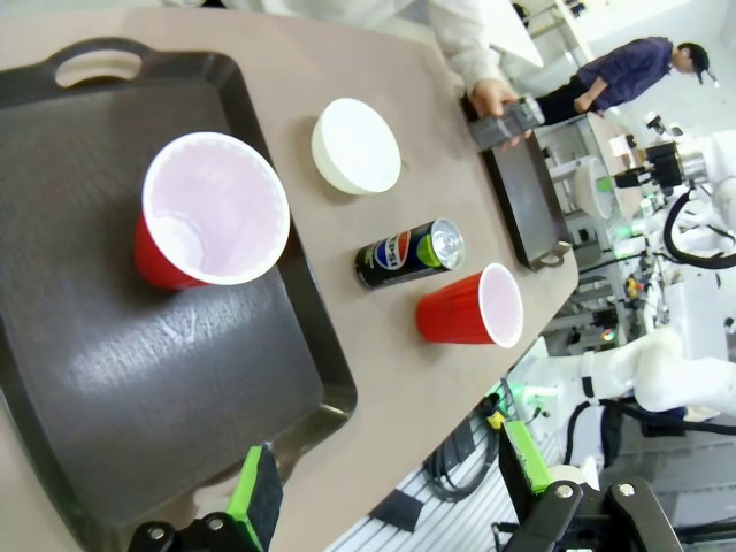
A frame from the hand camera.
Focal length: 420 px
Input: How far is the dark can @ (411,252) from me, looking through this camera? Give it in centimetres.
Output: About 40.8 cm
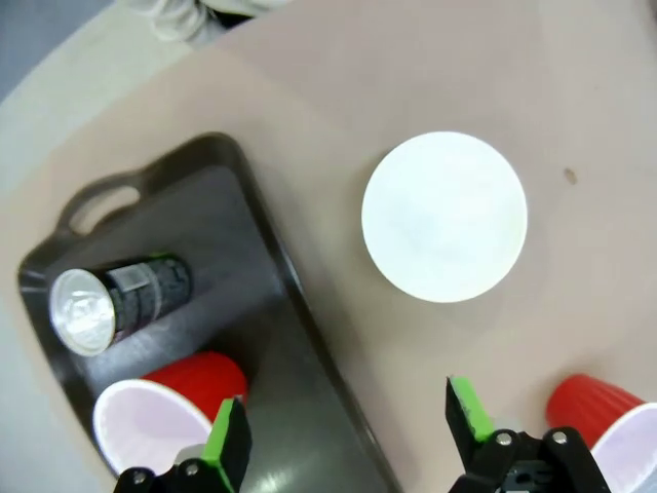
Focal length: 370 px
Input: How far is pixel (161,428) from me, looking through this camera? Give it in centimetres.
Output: About 25.0 cm
